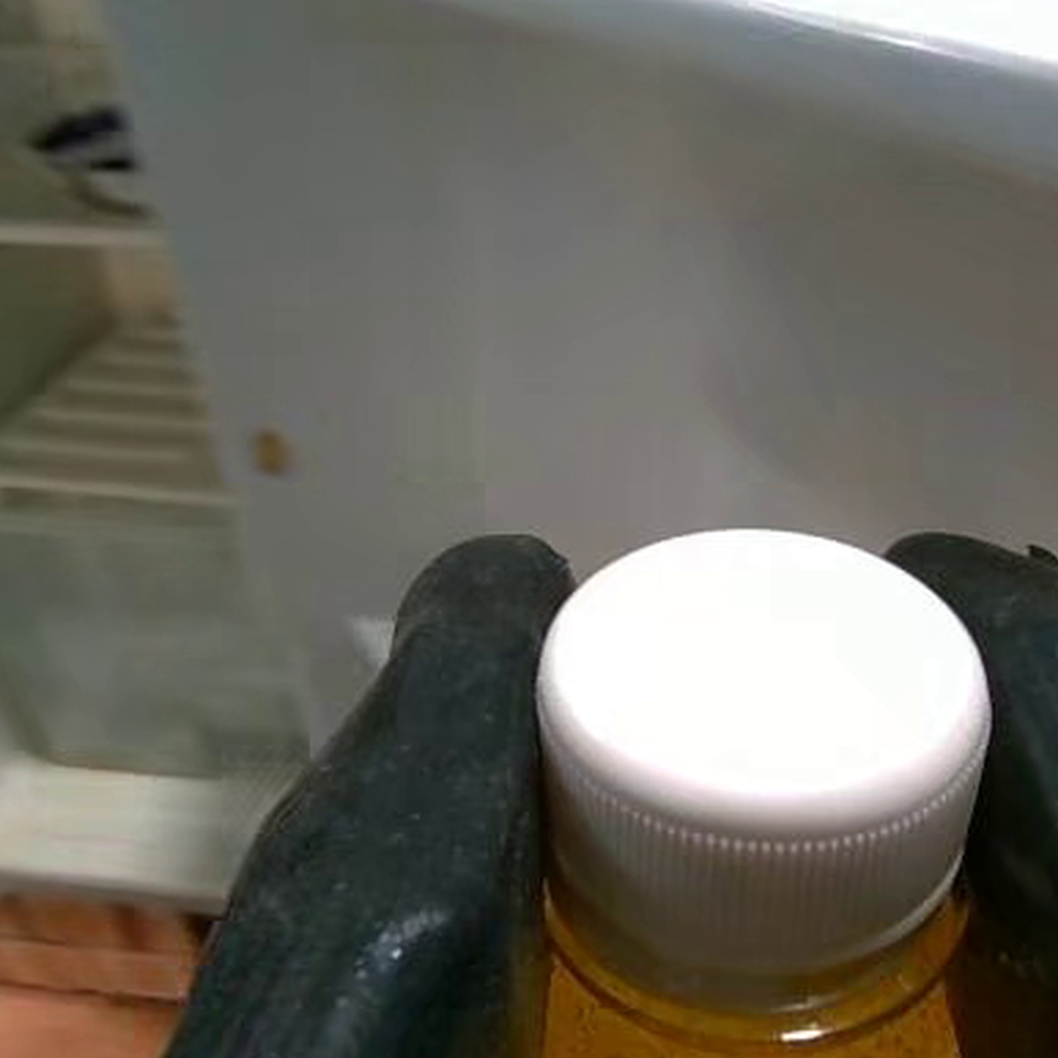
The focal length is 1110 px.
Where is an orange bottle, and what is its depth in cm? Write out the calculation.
Pixel: (766, 705)
Edge pixels: (552, 857), (957, 857)
Apparent span = 957 - 552 = 405 px
True span ~ 2.5 cm
Distance = focal length * true span / apparent span = 1110 * 2.5 / 405 = 6.9 cm
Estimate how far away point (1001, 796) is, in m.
0.067
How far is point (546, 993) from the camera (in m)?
0.070
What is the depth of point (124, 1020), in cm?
82.6
